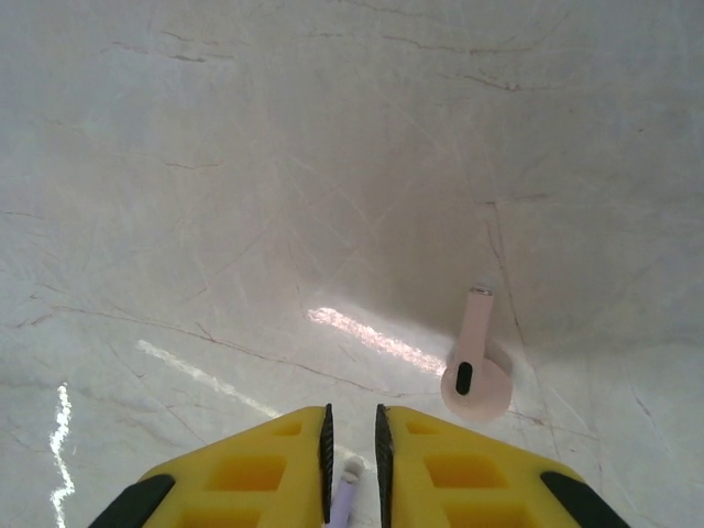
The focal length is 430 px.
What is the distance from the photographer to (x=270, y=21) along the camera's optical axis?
97 millimetres

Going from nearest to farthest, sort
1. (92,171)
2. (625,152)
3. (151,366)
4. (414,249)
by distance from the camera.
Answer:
1. (625,152)
2. (414,249)
3. (92,171)
4. (151,366)

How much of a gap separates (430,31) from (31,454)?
9.28 inches

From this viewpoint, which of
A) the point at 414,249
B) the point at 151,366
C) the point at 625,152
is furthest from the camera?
the point at 151,366

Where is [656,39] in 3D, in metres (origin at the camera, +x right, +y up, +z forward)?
(0.055, 0.041, 0.077)

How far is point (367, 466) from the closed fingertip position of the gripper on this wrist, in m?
0.049

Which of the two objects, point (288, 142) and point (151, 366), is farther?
point (151, 366)

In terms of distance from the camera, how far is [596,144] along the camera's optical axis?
85 millimetres

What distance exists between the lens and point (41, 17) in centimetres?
11.5

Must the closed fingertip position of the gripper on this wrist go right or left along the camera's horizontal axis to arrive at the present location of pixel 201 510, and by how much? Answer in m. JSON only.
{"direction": "left", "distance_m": 0.020}

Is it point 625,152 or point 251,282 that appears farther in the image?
point 251,282

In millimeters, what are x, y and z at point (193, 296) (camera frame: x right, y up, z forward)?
(-47, -9, 132)

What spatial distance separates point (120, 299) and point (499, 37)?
0.133 m

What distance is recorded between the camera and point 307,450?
6.9 centimetres

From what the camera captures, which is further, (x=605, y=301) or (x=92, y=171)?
(x=92, y=171)

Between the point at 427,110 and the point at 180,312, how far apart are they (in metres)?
0.095

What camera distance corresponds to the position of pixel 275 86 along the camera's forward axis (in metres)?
0.102

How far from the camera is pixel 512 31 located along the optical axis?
0.273ft

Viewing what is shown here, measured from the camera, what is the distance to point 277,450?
7.0cm

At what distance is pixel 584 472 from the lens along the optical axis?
11.1 centimetres

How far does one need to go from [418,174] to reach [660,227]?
0.165ft

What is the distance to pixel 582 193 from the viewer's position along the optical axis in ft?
0.291

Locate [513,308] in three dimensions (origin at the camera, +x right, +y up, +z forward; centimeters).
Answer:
(3.9, -1.0, 10.2)

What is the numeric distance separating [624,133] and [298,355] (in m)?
0.096

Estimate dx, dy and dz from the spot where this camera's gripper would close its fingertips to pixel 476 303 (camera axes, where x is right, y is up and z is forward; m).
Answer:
(0.030, 0.026, 0.011)

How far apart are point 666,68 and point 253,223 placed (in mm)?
95

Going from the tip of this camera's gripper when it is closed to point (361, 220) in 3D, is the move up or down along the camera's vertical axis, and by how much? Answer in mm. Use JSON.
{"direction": "up", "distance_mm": 46}
